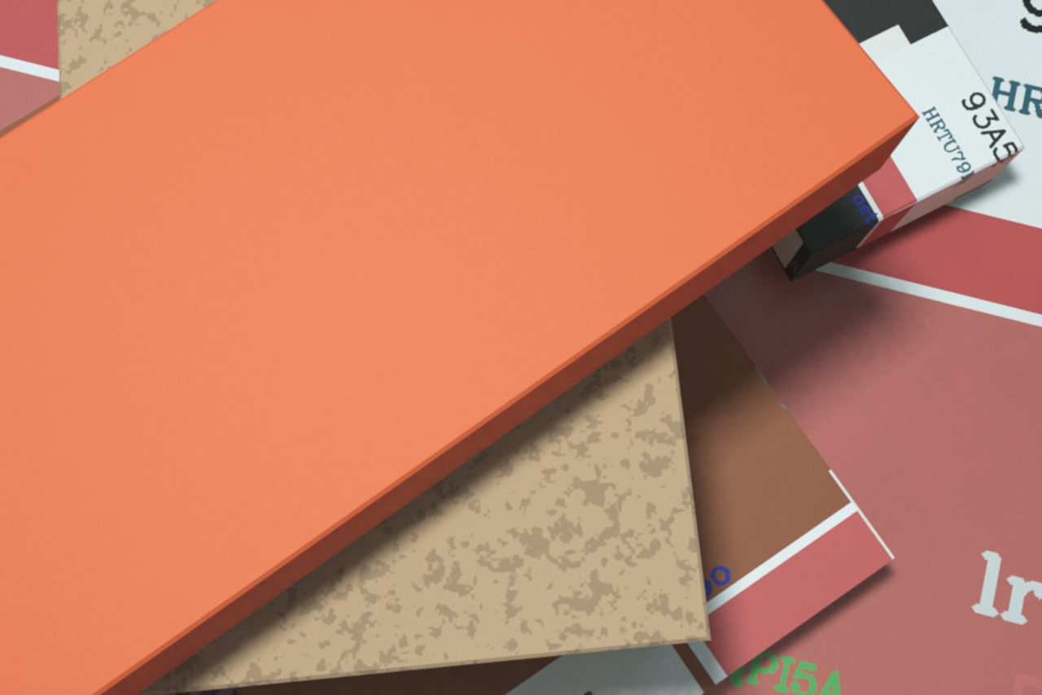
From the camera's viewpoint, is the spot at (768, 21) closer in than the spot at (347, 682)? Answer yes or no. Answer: Yes
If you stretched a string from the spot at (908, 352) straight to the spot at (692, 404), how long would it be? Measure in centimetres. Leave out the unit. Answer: 7.5
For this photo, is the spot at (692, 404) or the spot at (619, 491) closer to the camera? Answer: spot at (619, 491)
